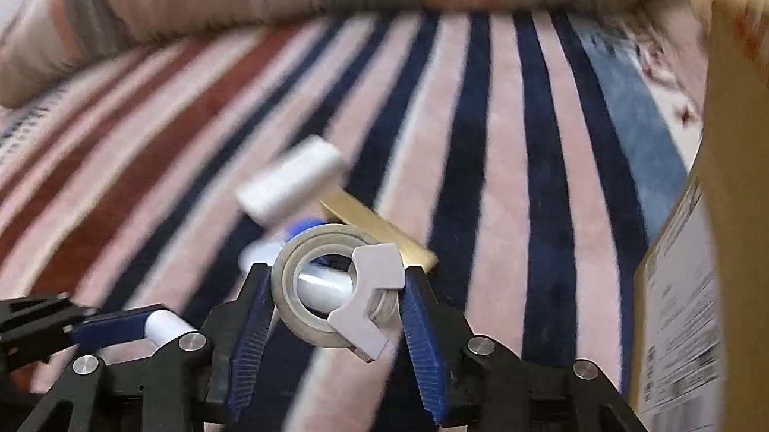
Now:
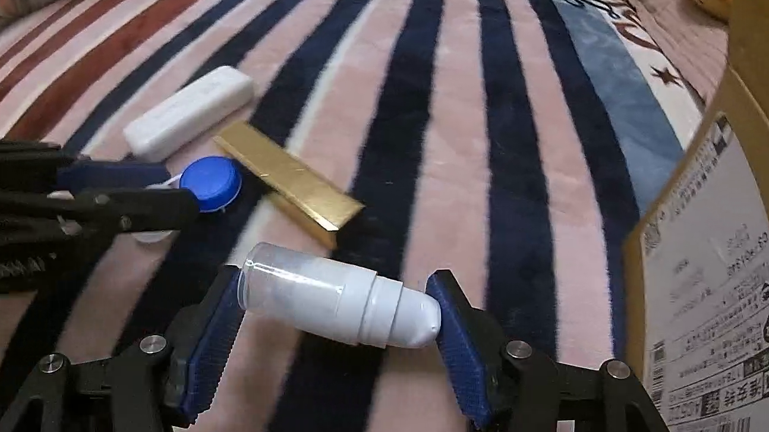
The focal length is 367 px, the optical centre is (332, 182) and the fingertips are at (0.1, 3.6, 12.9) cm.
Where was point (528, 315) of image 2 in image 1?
[553, 334]
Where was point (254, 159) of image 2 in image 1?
[353, 221]
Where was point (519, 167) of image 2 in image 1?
[552, 219]
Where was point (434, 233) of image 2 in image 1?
[489, 276]
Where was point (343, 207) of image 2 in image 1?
[425, 258]
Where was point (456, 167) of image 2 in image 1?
[505, 223]
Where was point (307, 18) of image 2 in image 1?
[375, 87]
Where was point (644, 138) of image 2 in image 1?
[659, 182]
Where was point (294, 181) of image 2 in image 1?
[386, 237]
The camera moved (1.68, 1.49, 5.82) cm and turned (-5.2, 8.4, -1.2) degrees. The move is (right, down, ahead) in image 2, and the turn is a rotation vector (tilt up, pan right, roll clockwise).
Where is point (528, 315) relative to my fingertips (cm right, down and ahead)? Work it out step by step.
In image 1: (553, 334)
Lens distortion: too large to triangulate
Estimated depth ≈ 12.2 cm
Right of the camera ≈ 7.7 cm
Down from the camera ≈ 5.2 cm
Offset = (right, down, depth) - fingertips = (7.7, 5.2, 12.2) - (0.1, 3.6, 12.9) = (7.6, 1.6, -0.7) cm
Between the fingers? no
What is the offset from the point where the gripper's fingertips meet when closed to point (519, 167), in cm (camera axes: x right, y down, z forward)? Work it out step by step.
In image 1: (552, 219)
Lens distortion: too large to triangulate
Estimated depth ≈ 17.2 cm
Right of the camera ≈ 9.7 cm
Down from the camera ≈ -0.7 cm
Offset = (right, down, depth) - fingertips = (9.7, -0.7, 17.2) - (0.1, 3.6, 12.9) = (9.6, -4.3, 4.3) cm
Between the fingers? no
